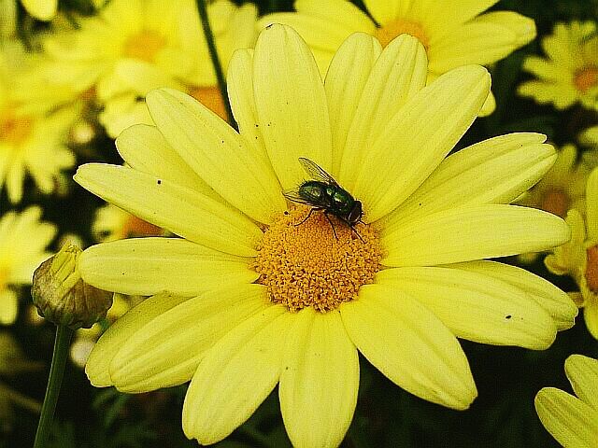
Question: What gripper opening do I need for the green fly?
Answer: about 7mm

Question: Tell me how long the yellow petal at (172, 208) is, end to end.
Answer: about 23mm

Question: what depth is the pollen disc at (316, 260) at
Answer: about 160mm

